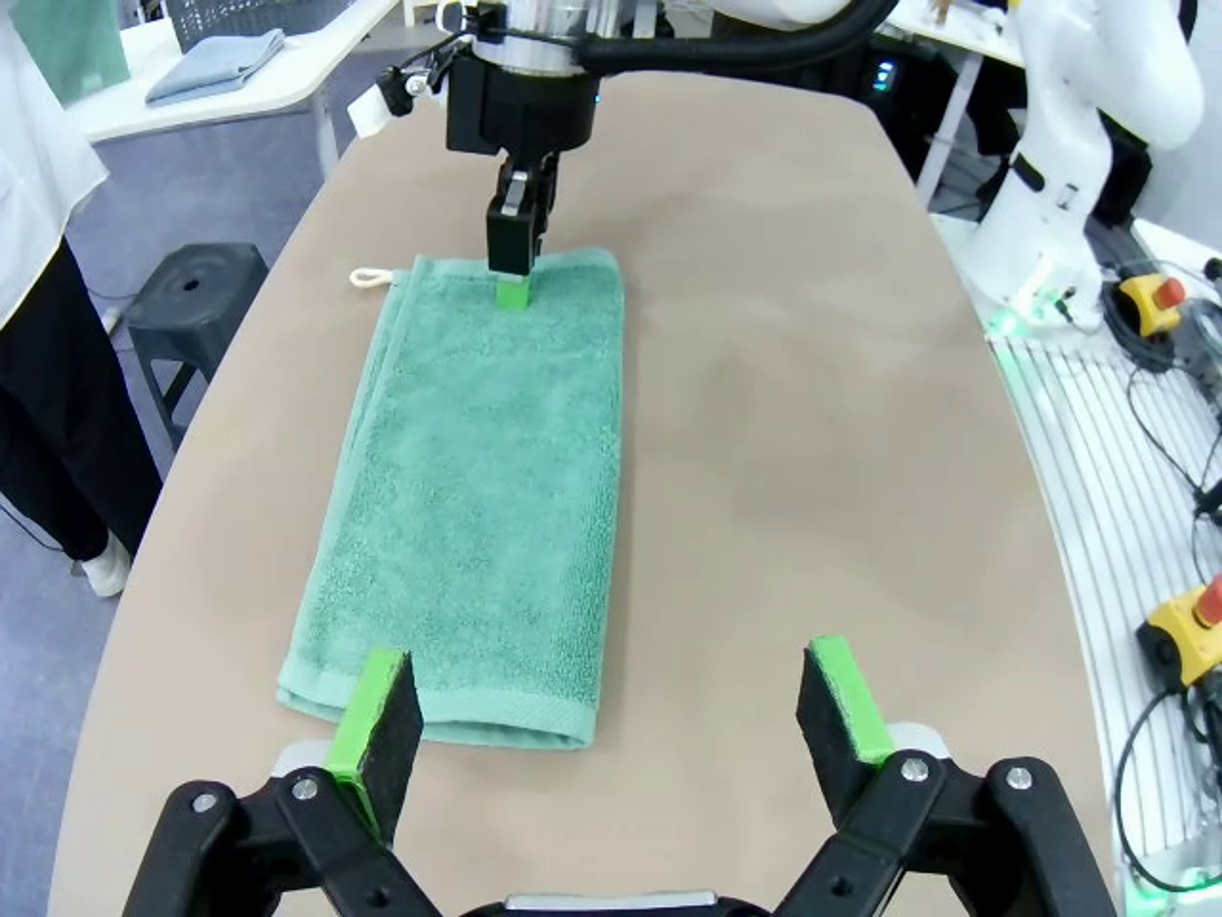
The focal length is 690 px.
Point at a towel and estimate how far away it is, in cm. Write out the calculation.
Pixel: (487, 518)
Opposite edges: (334, 476), (617, 505)
Size in pixels = sqrt((617 - 334)^2 + (505 - 476)^2) = 284 px
Actual size ≈ 17.3 cm
Depth = focal length * actual size / size in pixels = 690 * 17.3 / 284 = 42.0 cm
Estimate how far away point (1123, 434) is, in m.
0.662
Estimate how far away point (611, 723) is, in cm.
33.0
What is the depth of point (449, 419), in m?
0.427
